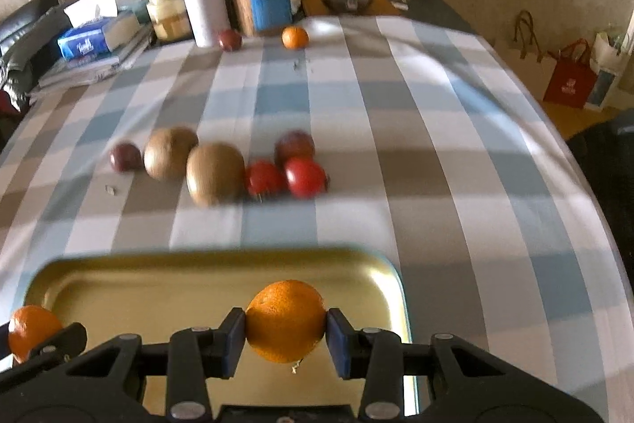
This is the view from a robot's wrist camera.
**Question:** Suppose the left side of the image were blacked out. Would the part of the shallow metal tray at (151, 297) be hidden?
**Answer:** Yes.

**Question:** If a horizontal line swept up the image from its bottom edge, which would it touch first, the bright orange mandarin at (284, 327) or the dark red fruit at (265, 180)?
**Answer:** The bright orange mandarin.

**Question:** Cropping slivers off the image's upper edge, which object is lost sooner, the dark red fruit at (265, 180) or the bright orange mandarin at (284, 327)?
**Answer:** The dark red fruit.

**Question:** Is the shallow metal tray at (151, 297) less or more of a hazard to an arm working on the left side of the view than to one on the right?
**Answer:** More.

